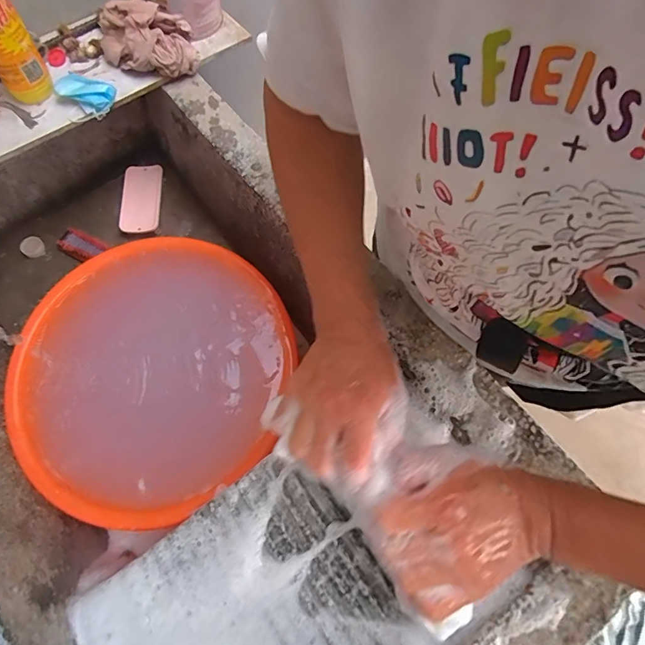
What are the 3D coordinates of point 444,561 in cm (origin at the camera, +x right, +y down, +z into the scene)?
(8.1, 16.5, 33.9)

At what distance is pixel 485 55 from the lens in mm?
167

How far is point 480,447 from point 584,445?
102.7cm

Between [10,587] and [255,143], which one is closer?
[10,587]

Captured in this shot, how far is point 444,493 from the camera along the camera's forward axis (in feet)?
1.116

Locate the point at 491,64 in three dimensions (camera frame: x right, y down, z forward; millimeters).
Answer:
(67, -104, 169)

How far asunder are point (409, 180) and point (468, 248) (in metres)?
0.052

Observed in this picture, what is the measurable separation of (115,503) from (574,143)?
508 mm

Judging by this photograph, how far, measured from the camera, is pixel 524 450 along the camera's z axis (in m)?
0.431

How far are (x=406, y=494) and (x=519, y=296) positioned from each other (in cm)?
17.7

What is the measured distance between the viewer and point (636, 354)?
0.225 m

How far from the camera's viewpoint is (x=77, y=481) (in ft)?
1.532

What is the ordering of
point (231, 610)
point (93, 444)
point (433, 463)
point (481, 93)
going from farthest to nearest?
point (93, 444), point (231, 610), point (433, 463), point (481, 93)

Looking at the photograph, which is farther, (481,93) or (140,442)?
(140,442)

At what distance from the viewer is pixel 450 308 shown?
0.378 m

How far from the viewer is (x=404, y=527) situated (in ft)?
1.102

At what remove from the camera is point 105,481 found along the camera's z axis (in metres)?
0.472

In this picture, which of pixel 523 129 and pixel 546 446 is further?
pixel 546 446

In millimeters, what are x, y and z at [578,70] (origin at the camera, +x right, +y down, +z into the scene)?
(94, -95, 162)

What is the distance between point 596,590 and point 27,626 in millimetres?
463

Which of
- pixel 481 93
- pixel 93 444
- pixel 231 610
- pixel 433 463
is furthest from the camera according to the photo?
pixel 93 444

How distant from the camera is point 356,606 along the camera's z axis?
416 millimetres

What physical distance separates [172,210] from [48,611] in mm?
558
